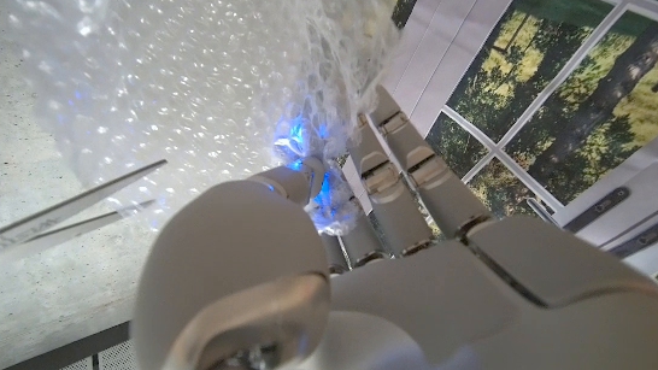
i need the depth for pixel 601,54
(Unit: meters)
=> The depth is 0.334 m.
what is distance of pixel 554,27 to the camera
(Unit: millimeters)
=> It's about 363 mm away.
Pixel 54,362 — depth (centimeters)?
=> The depth is 100.9 cm.
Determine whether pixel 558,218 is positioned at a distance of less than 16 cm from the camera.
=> No.
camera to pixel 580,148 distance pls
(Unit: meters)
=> Somewhere near 0.352 m.
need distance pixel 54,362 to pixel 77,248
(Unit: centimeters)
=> 54.9 cm or so.
